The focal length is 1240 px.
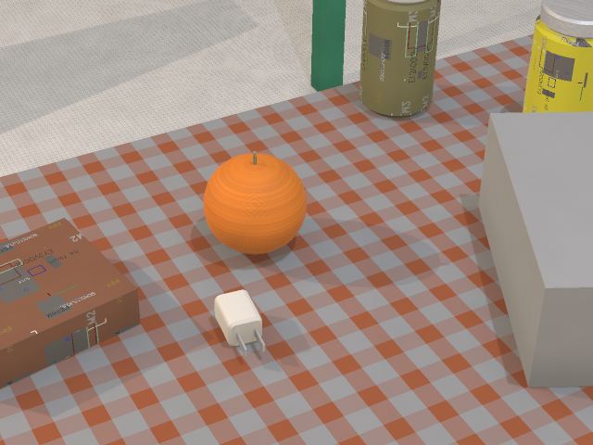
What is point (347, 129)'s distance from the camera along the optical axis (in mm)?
1066

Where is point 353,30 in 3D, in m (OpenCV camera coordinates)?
(0.123, -0.414, 2.661)

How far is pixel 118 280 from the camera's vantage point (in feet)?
2.776

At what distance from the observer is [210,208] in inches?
35.24

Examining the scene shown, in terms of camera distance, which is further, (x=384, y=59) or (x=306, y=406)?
(x=384, y=59)

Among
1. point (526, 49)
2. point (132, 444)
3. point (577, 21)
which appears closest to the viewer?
point (132, 444)

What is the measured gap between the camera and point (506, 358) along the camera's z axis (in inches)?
32.98

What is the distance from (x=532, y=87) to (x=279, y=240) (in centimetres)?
26.7

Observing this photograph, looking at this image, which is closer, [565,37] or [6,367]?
[6,367]

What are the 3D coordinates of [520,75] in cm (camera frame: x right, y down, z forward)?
(20.7, -13.6, 114.4)

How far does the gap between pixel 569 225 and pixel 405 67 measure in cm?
28.0

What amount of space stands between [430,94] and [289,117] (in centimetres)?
12.5

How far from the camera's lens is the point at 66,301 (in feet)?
2.715

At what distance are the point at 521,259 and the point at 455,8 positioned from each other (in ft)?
6.535

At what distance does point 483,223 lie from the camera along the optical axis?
959 mm

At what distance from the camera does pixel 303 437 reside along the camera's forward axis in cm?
77.7

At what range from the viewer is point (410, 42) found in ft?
3.382

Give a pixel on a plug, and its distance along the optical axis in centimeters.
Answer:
[239, 319], 83.2 centimeters
